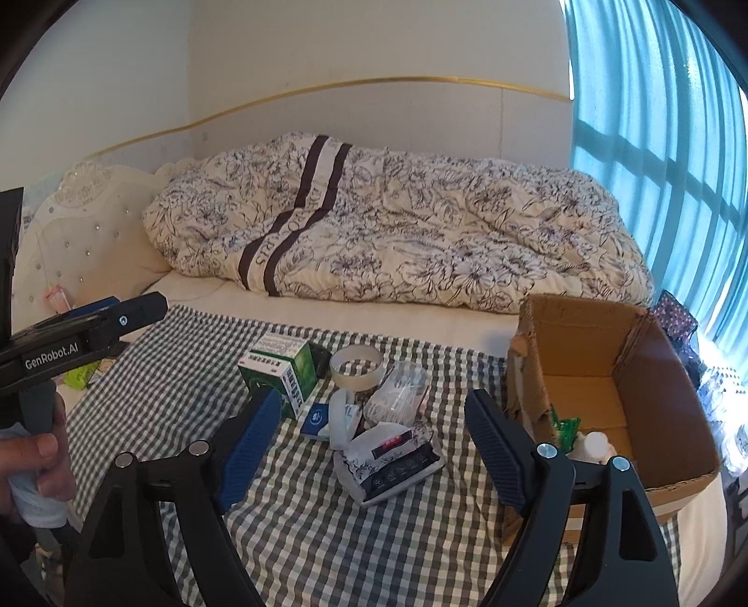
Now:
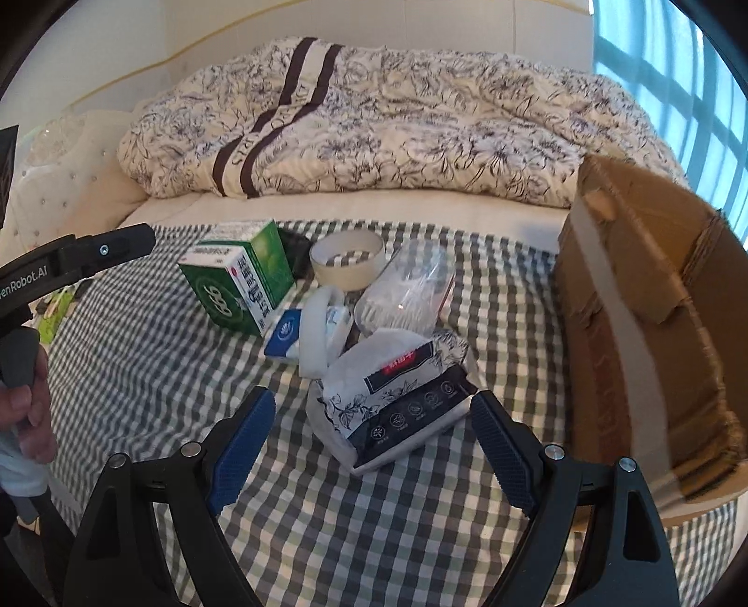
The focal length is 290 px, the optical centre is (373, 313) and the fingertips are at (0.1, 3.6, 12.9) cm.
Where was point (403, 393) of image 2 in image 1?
[393, 459]
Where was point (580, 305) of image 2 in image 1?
[511, 403]
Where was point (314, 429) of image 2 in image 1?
[339, 479]
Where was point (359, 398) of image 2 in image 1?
[367, 461]
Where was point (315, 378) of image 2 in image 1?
[338, 449]
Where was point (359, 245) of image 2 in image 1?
[364, 356]
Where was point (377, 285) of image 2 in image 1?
[378, 393]
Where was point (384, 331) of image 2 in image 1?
[382, 424]
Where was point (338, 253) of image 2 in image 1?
[348, 361]
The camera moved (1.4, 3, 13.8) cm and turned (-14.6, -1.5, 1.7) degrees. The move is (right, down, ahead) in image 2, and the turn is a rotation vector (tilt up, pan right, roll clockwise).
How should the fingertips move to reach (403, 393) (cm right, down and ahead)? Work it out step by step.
In image 1: (393, 459)
Lens distortion: too large to triangulate
Depth by eye: about 19.4 cm
Right of the camera: about 2.1 cm
Down from the camera: about 5.5 cm
From the fingertips = (right, down, depth) - fingertips = (2.1, 5.5, 19.4) - (0.1, 3.6, 12.9) = (2.0, 1.9, 6.5) cm
Between the fingers? no
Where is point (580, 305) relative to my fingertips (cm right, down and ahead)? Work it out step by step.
In image 1: (511, 403)
Lens distortion: too large to triangulate
Depth by eye: about 19.1 cm
Right of the camera: about 16.8 cm
Down from the camera: about -0.7 cm
From the fingertips = (right, down, depth) - fingertips = (16.8, -0.7, 19.1) - (0.1, 3.6, 12.9) = (16.7, -4.3, 6.2) cm
Between the fingers? no
